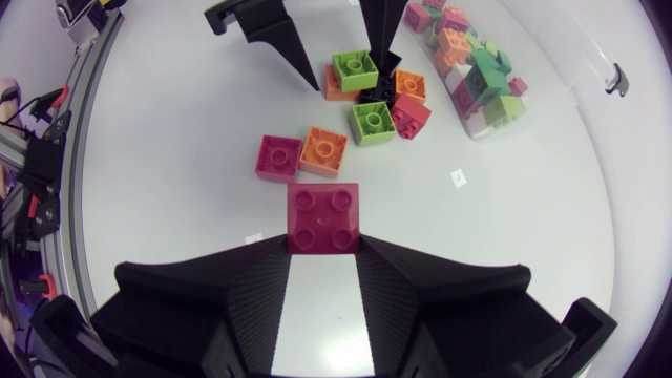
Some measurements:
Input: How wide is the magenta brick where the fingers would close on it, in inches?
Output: 1.2 inches
